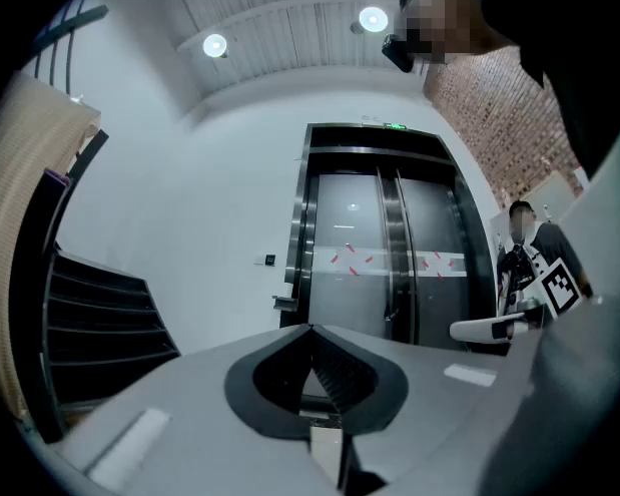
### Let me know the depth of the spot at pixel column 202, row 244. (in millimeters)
1387 mm

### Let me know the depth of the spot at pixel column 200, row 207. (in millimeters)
1557 mm

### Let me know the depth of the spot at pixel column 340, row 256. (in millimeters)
1361 mm

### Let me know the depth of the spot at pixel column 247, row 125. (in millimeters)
2050 mm

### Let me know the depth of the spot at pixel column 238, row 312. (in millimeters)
1139 mm

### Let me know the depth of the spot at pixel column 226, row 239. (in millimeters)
1361 mm

